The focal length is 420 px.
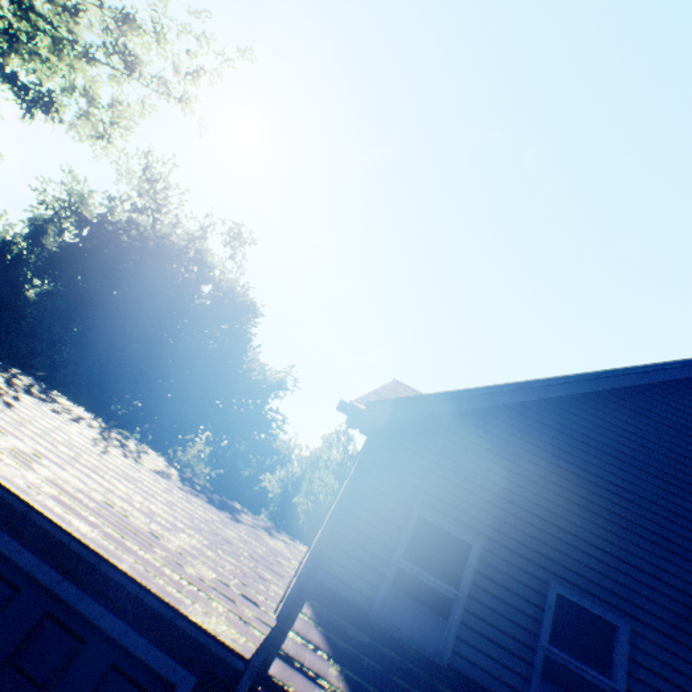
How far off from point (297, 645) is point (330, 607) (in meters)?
0.85

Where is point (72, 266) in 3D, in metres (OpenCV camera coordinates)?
(-18.10, -5.24, 27.24)

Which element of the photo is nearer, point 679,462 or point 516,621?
point 516,621

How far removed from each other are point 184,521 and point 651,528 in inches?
285

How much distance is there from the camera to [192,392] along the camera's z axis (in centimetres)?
4125

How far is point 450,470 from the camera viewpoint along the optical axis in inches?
265

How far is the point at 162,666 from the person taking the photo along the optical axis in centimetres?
493

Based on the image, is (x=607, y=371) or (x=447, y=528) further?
(x=607, y=371)

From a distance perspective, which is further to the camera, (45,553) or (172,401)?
(172,401)

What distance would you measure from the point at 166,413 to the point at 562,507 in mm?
37779

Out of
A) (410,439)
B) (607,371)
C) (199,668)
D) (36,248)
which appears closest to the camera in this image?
(199,668)

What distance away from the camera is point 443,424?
283 inches

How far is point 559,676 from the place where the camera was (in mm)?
13461

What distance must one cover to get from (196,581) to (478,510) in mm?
4001

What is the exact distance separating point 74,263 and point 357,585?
30.2 metres

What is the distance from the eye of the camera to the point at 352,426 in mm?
6980

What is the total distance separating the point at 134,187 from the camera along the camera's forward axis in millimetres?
32608

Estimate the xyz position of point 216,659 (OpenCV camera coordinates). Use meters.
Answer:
(-1.54, 3.70, 5.02)

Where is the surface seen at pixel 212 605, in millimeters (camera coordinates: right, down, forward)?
(-1469, 2828, 4627)

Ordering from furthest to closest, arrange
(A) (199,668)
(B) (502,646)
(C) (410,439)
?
(C) (410,439)
(B) (502,646)
(A) (199,668)

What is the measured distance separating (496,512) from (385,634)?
234 centimetres

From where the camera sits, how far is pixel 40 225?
2800 cm

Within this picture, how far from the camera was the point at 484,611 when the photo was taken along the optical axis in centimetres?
563
